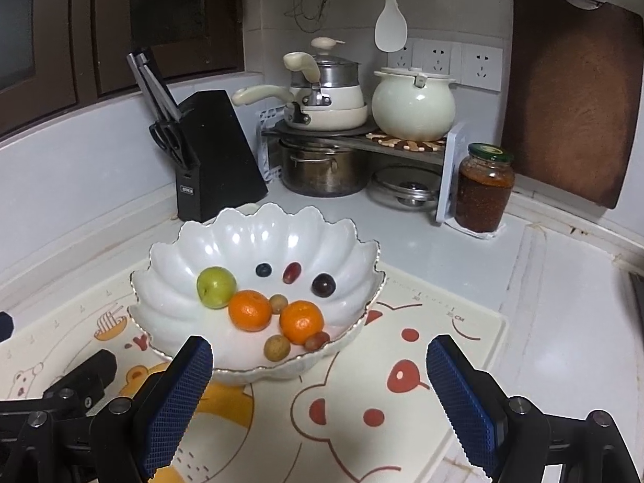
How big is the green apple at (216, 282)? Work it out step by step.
Real size ≈ 4.9 cm
Edge pixels: (216, 266), (216, 308)
Apparent size = 308 - 266 = 42 px
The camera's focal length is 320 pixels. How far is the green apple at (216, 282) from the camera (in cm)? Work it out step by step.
Distance from the camera = focal length × real size / apparent size = 320 × 4.9 / 42 = 37.3 cm
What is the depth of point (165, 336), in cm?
30.2
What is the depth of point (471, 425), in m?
0.07
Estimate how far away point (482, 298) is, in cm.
39.2
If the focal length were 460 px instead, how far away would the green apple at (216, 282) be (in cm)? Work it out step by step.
Distance from the camera = focal length × real size / apparent size = 460 × 4.9 / 42 = 53.7 cm
